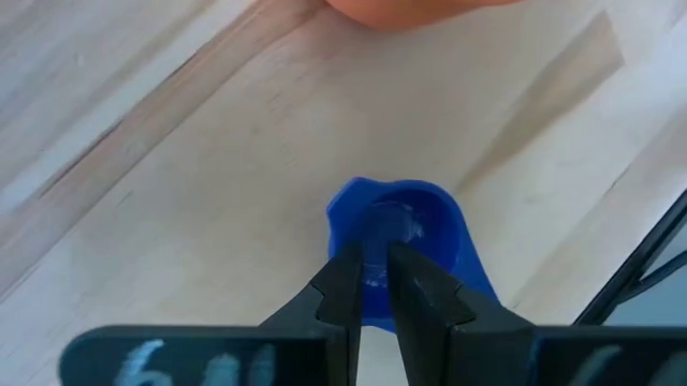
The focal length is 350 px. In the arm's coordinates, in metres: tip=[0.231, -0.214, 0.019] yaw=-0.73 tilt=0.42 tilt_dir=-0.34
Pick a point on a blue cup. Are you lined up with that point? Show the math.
Blue cup: at (402, 210)
Going straight down, the gripper lands at: (353, 238)
Error right in the image ≈ 0.022 m
Error up in the image ≈ 0.008 m
Image right, in the arm's axes = (cos(yaw), sin(yaw)) = (cos(-0.73), sin(-0.73)) = (0.745, -0.667)
Image up, in the arm's axes = (-sin(yaw), cos(yaw)) = (0.667, 0.745)
Move = error right × image right + error up × image up = 0.022 × (0.745, -0.667) + 0.008 × (0.667, 0.745) = (0.022, -0.009) m
New position = tip + move = (0.231, -0.214) + (0.022, -0.009) = (0.253, -0.223) m
Distance to move = √(0.022² + (-0.009)²) = 0.024 m
Lined up (within 0.02 m)? 0.024 ≥ 0.02, so no
